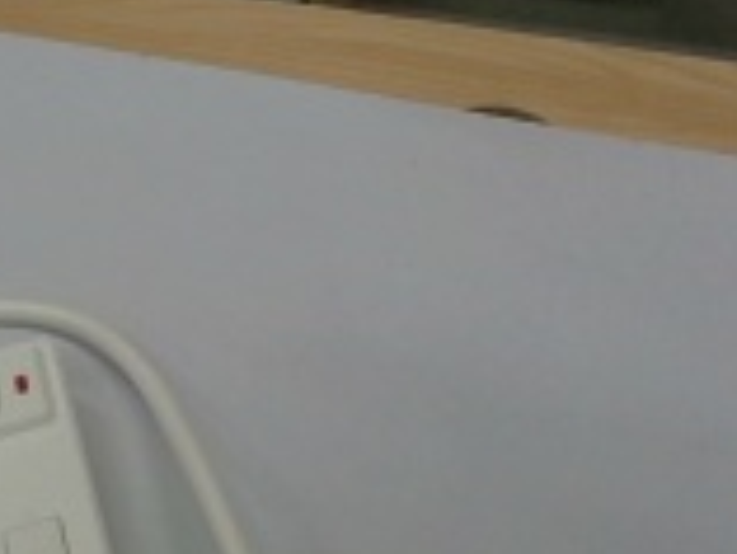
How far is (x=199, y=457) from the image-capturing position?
246 mm

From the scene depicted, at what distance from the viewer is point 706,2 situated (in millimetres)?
1646

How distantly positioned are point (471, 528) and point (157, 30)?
311 millimetres

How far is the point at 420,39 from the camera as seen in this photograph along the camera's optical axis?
0.474 meters

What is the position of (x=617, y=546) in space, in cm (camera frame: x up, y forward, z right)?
(-6.6, 25.8, 5.9)

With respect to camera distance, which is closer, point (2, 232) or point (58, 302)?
point (58, 302)

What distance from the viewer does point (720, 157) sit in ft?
1.234

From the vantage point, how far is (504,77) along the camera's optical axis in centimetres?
45.1

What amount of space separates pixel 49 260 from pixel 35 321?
3.5 centimetres

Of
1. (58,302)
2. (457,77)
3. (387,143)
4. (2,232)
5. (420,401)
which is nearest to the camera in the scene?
(420,401)

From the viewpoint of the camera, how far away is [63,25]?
0.484 meters

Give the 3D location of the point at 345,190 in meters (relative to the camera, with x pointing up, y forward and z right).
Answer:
(0.030, 0.361, -0.009)

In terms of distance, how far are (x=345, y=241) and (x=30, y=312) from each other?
0.105 m

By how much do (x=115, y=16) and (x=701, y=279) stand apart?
0.305 meters

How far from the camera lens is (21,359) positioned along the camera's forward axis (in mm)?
264

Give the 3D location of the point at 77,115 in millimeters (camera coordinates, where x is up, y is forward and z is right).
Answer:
(65, 396, -116)

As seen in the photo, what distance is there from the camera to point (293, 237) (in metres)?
0.342

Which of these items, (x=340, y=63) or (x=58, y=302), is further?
(x=340, y=63)

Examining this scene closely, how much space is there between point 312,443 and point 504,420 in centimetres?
5.3

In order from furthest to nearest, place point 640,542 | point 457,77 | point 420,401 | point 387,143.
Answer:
point 457,77
point 387,143
point 420,401
point 640,542

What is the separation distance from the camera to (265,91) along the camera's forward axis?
40.8cm

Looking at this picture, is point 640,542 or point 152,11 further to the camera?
point 152,11

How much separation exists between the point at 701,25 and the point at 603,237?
4.487 ft
